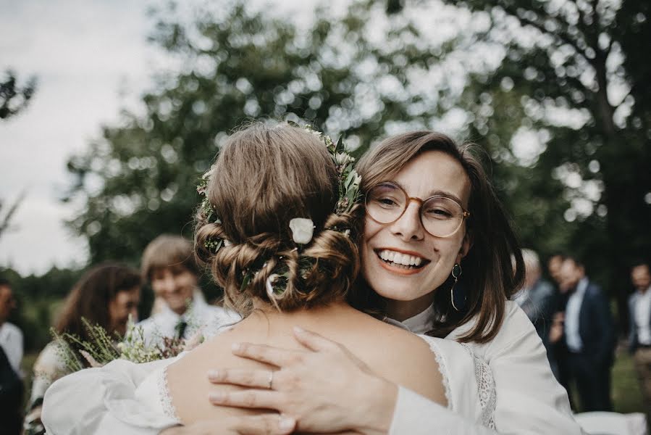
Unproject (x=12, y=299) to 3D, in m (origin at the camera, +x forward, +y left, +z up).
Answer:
(6.08, 3.55, -0.93)

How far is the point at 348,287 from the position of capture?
6.24 feet

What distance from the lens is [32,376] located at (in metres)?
3.42

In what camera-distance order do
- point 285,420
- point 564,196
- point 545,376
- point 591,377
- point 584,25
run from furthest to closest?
point 564,196 → point 584,25 → point 591,377 → point 545,376 → point 285,420

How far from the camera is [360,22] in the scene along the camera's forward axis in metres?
18.4

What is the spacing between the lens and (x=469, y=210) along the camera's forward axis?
2.62 m

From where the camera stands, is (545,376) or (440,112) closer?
(545,376)

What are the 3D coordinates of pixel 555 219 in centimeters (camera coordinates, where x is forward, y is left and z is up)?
(1928, -830, -7)

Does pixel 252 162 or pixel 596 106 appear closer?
pixel 252 162

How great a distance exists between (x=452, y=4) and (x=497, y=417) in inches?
614

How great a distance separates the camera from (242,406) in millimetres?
1726

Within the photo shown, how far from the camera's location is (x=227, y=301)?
7.03ft

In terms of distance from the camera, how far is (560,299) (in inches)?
349

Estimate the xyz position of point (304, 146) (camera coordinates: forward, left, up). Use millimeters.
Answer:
(1891, 74, 252)

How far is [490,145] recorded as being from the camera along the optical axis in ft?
57.0

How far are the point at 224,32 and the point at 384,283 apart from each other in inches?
696

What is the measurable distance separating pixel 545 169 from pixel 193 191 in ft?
37.0

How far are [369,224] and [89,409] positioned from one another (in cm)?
131

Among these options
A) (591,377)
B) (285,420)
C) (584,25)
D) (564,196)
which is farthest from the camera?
(564,196)

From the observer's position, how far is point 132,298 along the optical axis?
4660 millimetres

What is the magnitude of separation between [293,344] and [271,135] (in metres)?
0.74

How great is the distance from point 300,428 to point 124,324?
137 inches

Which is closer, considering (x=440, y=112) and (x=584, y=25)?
(x=584, y=25)
